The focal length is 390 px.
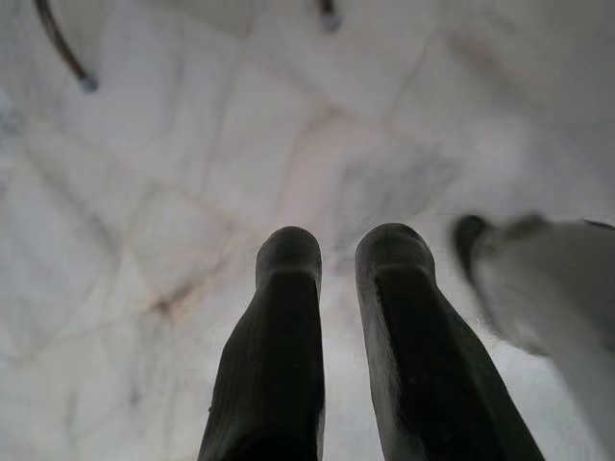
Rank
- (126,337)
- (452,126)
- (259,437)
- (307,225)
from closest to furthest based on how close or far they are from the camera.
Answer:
(259,437), (452,126), (307,225), (126,337)

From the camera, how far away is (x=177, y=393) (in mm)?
727

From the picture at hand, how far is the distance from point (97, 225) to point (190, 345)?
29.0 cm

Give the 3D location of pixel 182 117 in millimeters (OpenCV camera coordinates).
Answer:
(-220, -191, 660)

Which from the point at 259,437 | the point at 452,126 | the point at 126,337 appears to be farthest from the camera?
the point at 126,337

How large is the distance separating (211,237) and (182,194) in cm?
9.2

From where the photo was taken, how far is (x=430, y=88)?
1.855 feet

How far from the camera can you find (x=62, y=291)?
0.782 metres

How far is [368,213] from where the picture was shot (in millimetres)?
606

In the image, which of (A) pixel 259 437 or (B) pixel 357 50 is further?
(B) pixel 357 50

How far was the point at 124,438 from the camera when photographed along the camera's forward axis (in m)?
0.783

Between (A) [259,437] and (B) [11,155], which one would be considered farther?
(B) [11,155]

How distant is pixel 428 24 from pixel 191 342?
0.649 m

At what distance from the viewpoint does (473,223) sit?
0.546m

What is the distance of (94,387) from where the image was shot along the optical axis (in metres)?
0.788

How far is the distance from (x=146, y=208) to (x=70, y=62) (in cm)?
29.3

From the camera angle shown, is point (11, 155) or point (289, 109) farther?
point (11, 155)

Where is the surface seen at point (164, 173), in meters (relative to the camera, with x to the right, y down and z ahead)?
(-0.256, -0.099, 0.678)

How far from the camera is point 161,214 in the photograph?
0.687 meters

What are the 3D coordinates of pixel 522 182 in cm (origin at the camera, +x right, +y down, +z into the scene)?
(30.3, -6.7, 55.5)

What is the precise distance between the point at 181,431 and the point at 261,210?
462 mm

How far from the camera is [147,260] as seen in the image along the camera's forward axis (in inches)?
27.79

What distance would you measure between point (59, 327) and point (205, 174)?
475 mm
